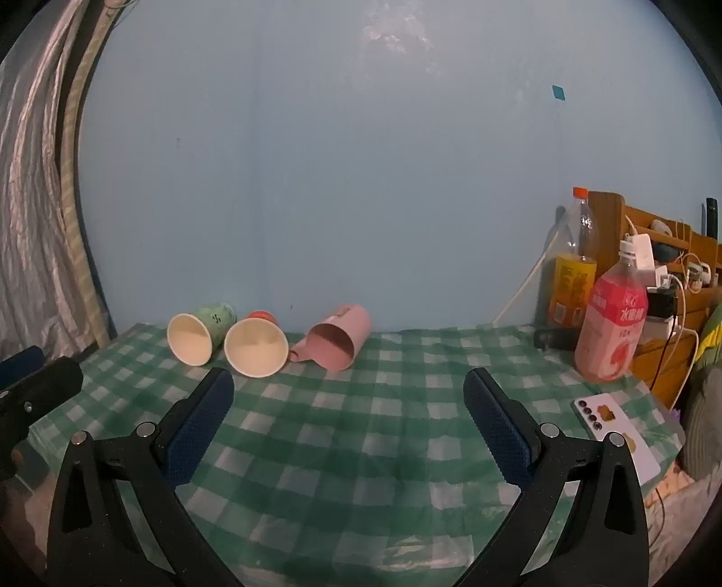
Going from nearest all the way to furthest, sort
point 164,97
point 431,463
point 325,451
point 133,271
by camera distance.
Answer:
1. point 431,463
2. point 325,451
3. point 164,97
4. point 133,271

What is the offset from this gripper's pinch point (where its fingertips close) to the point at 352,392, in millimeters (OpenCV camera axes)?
(1, 89, 208)

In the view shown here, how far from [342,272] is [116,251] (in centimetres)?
55.9

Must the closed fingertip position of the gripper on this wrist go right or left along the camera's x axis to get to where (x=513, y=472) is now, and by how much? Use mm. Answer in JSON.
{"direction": "right", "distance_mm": 46}

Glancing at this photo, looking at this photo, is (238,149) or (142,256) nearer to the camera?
(238,149)

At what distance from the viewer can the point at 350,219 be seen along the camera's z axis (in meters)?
0.445

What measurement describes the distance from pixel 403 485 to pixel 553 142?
586mm

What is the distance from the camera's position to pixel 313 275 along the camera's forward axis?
0.481 metres

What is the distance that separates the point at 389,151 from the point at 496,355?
366 mm

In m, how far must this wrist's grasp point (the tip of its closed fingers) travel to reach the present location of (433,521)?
0.161

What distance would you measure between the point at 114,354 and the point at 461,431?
59.6 cm

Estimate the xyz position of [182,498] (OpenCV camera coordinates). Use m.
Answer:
(-0.154, 0.188, 0.167)

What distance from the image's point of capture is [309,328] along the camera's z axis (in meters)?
0.513

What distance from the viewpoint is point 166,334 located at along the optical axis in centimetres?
48.6

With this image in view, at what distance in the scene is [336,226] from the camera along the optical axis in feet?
1.477

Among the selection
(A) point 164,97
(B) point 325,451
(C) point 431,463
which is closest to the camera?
(C) point 431,463

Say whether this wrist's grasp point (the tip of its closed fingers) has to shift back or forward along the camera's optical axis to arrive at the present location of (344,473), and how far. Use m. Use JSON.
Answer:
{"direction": "forward", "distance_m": 0.087}

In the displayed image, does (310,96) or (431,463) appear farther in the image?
(310,96)

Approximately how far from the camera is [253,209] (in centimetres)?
44.9

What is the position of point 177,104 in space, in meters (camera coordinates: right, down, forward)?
(-0.350, -0.381, 0.384)

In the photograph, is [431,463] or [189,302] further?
[189,302]

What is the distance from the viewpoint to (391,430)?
26.9cm

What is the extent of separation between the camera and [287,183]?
43.2 cm

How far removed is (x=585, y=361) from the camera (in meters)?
0.284

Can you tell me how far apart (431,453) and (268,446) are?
0.165m

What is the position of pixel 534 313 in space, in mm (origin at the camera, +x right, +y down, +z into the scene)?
(367, 40, 466)

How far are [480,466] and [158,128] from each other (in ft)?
2.482
